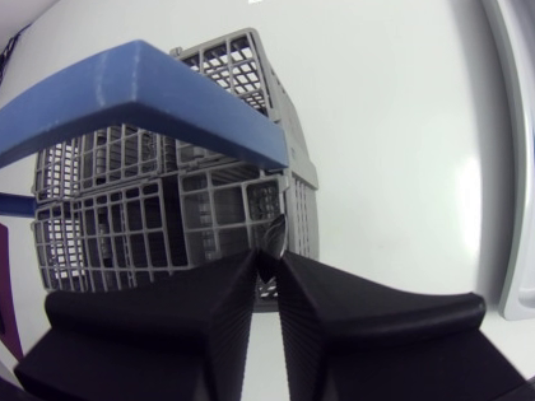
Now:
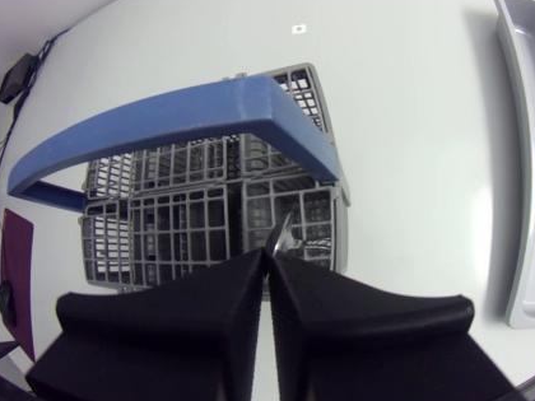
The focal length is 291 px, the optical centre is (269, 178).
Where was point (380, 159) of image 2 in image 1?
[350, 134]
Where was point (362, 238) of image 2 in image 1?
[334, 224]
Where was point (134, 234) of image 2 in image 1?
[81, 239]
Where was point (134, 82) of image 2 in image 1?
hidden
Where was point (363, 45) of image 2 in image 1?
[327, 9]
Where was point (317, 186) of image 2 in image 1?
[262, 175]
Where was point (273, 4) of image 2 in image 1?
out of view
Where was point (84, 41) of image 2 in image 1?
[45, 34]
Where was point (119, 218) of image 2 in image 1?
[64, 221]
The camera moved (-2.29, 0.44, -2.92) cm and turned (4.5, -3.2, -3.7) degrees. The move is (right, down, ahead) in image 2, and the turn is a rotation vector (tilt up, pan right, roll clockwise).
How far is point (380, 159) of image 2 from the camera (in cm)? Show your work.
Match in image 1: (350, 134)
Lens distortion: too large to triangulate
Depth ≈ 26.9 cm
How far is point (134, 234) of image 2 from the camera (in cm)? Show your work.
Match in image 1: (81, 239)
Lens distortion: too large to triangulate
Depth ≈ 19.9 cm
